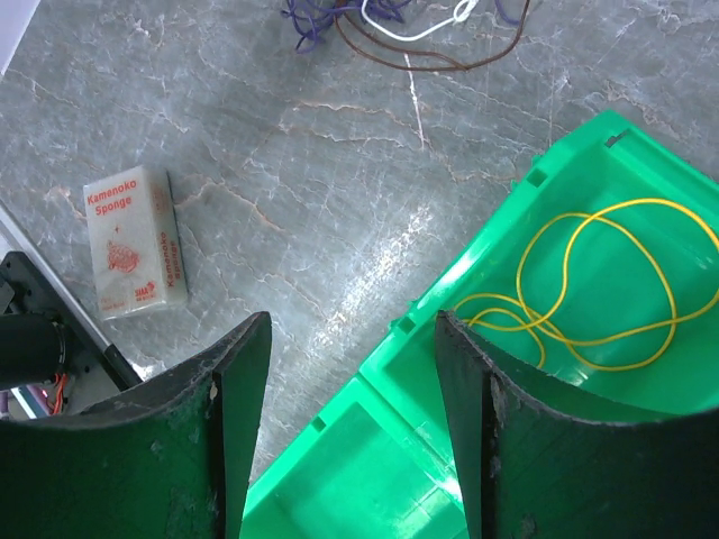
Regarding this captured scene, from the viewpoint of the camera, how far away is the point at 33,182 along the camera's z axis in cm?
42.2

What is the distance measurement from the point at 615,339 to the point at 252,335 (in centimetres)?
21.3

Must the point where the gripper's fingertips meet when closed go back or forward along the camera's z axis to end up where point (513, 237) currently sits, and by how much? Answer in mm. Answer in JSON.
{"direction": "forward", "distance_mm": 67}

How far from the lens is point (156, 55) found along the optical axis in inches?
14.46

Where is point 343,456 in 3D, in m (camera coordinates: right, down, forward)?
(-0.010, 0.128, 0.301)

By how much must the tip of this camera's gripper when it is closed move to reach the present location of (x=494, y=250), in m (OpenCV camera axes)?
(0.067, -0.027, 0.057)

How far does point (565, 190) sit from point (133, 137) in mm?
345

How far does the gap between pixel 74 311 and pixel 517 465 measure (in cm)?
43.5

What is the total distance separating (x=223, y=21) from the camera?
0.344m

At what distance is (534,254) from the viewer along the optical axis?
0.828 ft

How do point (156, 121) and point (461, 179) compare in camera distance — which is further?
point (156, 121)

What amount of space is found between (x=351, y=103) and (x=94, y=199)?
22.2 cm

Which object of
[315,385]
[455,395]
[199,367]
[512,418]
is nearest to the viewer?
[512,418]

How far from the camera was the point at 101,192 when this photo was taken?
35.1 cm

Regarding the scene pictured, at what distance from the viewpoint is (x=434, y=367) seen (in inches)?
10.36

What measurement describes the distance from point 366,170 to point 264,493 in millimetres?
209

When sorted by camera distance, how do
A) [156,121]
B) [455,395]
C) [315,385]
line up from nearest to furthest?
[455,395] → [315,385] → [156,121]

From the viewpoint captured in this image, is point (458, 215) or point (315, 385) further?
point (315, 385)

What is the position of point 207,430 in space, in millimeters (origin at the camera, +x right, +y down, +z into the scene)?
(-29, 31, 84)

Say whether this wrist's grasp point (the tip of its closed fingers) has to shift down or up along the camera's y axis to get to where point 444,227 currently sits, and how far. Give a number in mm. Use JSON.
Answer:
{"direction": "up", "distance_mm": 46}

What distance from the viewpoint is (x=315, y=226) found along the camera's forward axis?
31.5 centimetres

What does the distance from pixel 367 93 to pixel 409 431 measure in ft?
0.720

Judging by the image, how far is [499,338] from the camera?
0.869 ft

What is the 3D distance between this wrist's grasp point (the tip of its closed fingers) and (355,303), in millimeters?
155

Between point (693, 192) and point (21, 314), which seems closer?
point (693, 192)

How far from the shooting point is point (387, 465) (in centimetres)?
29.3

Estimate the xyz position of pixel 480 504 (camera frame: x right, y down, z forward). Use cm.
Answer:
(2.7, 5.2, 9.7)
